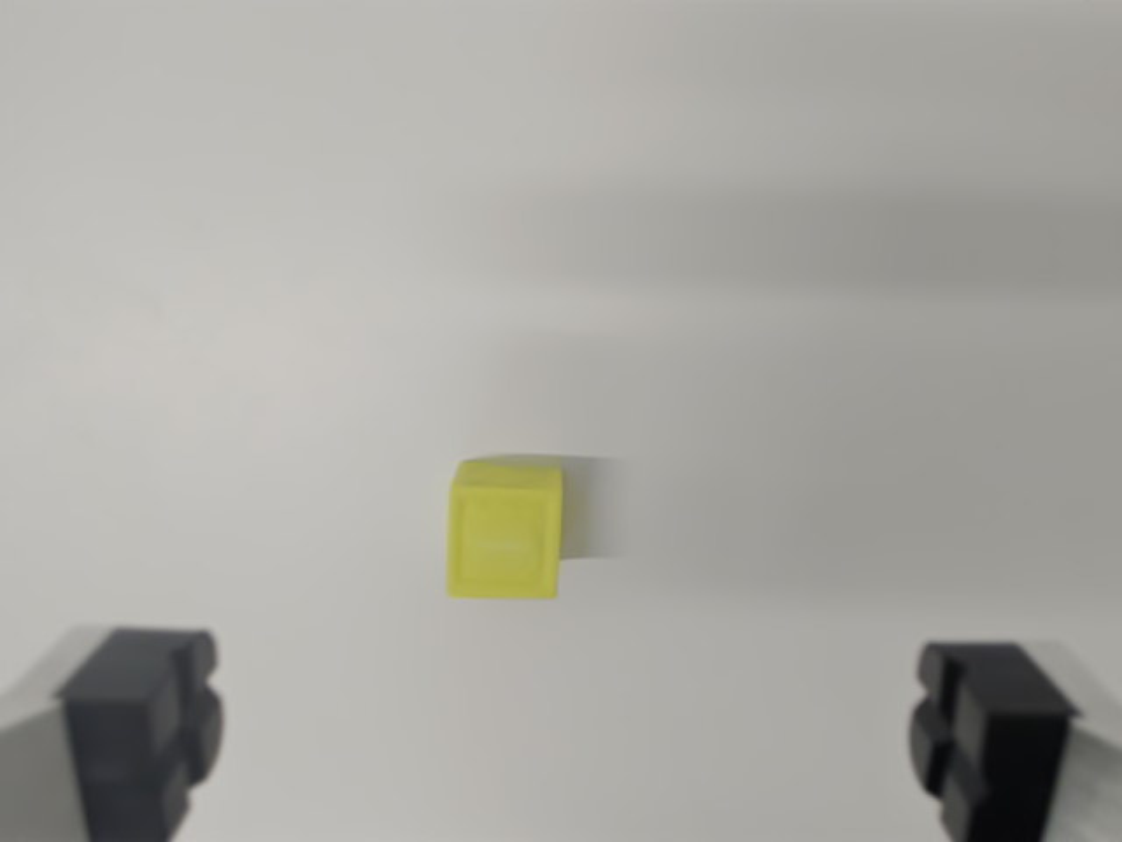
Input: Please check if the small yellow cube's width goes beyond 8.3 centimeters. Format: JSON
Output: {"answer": false}
